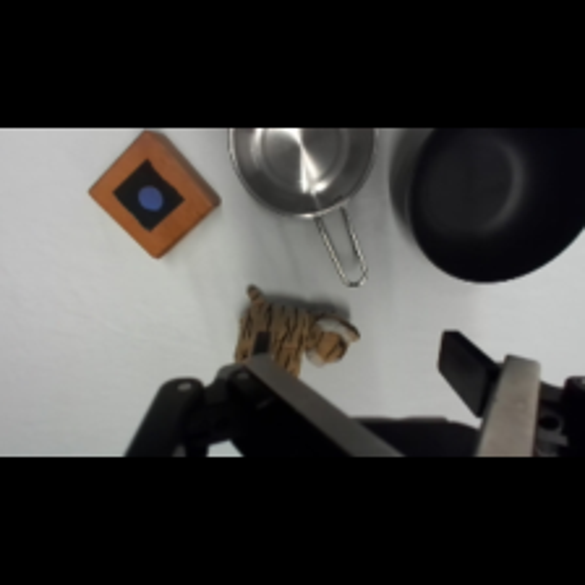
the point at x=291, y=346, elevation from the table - 0.057 metres
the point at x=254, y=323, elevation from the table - 0.046 metres
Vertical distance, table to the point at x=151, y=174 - 0.036 metres
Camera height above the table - 0.360 metres
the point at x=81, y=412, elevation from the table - 0.000 metres
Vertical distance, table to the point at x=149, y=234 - 0.037 metres
